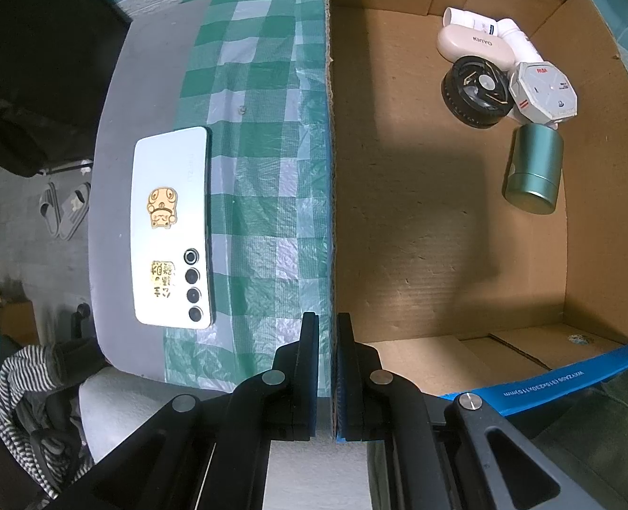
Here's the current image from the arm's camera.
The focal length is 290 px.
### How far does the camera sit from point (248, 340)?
Point (248, 340) sits about 0.209 meters away.

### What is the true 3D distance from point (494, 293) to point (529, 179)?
Close to 0.093 meters.

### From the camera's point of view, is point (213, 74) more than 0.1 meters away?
yes

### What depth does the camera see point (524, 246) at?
That's 0.194 meters.

